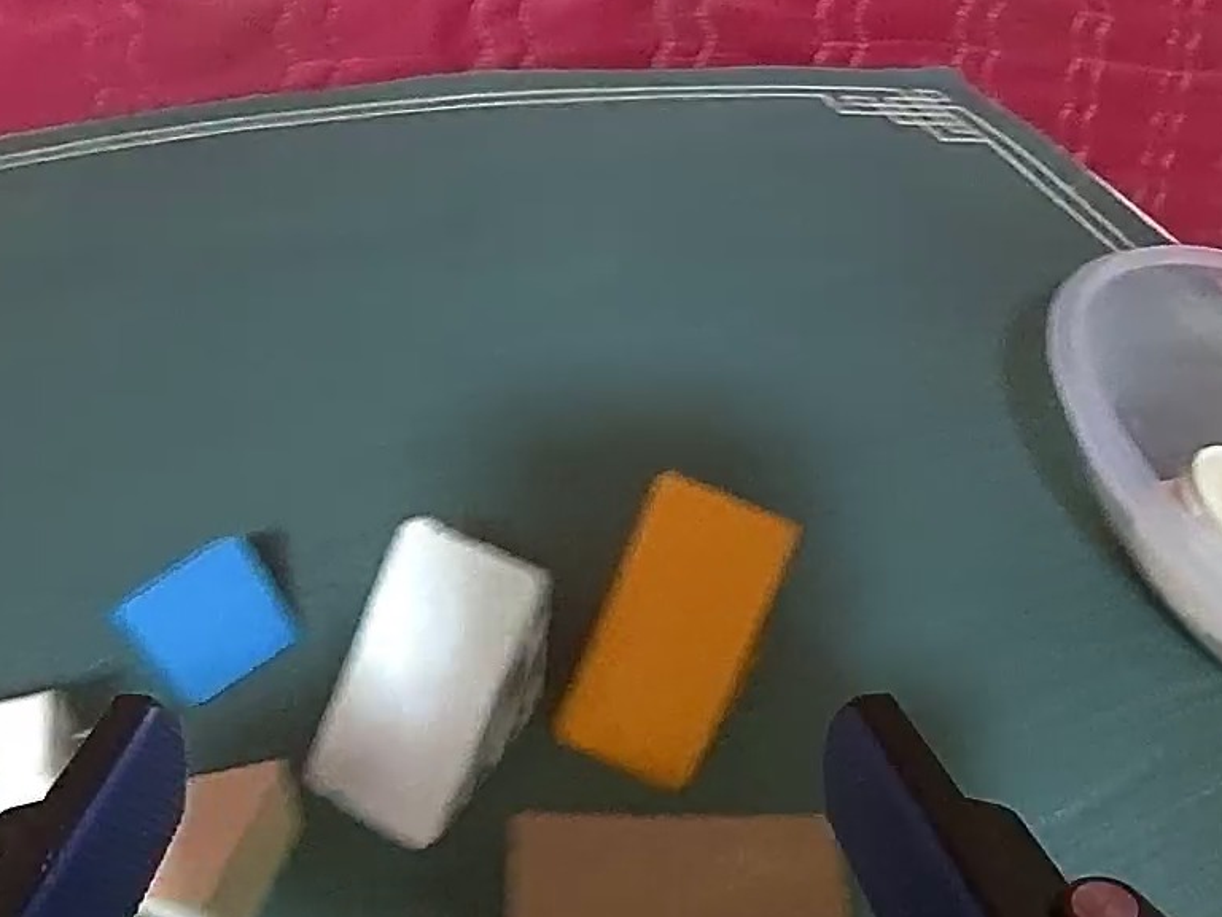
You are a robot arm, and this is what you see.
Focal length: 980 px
Looking at the frame, which way is the bowl seen at (1127, 357) from the white block seen at (430, 699), up or down?
1: up
2: down
=> 1
In the picture, does the path from the brown block seen at (677, 893) to the blue block seen at (207, 620) go down or up?
1: up
2: down
=> 1
Which horizontal direction does the blue block seen at (207, 620) take toward the white block seen at (430, 699) in this image, right or left?
1: right
2: left
=> 1
Moving the white block seen at (430, 699) horizontally to reach the orange block seen at (677, 628): right or left?
1: left
2: right
=> 2
Which horizontal direction in the frame leads the small tan block seen at (228, 854) to the orange block seen at (677, 628)?
1: right
2: left
=> 1
Compared with 20 millimetres, is the orange block seen at (677, 628) narrower?
1: Yes
2: No
=> 2
